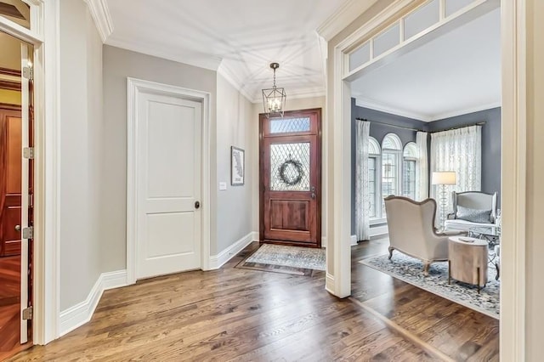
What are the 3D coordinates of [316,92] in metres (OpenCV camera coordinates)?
(0.80, -1.59, 4.46)

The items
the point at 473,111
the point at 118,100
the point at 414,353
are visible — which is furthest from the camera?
the point at 473,111

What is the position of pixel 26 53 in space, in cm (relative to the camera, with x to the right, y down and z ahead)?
(-183, -95, 186)

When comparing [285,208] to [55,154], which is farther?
[285,208]

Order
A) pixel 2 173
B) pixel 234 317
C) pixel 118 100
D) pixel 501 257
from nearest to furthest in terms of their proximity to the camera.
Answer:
pixel 501 257 < pixel 234 317 < pixel 118 100 < pixel 2 173

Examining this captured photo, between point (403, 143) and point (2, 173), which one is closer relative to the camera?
point (2, 173)

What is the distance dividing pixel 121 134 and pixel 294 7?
2273mm

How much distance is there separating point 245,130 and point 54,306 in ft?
11.4

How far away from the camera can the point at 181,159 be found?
3.23 metres

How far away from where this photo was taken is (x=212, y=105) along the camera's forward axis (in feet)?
11.1

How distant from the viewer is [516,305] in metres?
1.20

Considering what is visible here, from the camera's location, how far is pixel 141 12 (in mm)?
2412

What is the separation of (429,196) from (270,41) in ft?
18.5

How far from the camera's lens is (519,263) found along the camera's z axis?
1.18 m

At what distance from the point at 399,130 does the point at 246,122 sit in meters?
3.75

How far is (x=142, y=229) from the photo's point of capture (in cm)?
301

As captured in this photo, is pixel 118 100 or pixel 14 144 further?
pixel 14 144

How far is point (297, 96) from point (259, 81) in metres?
0.82

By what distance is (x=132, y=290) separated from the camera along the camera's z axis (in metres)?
2.73

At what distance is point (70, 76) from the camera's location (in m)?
2.01

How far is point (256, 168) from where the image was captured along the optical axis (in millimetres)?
4867

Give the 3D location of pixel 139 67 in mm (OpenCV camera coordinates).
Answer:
(-1554, -1334, 2930)

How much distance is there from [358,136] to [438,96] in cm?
173
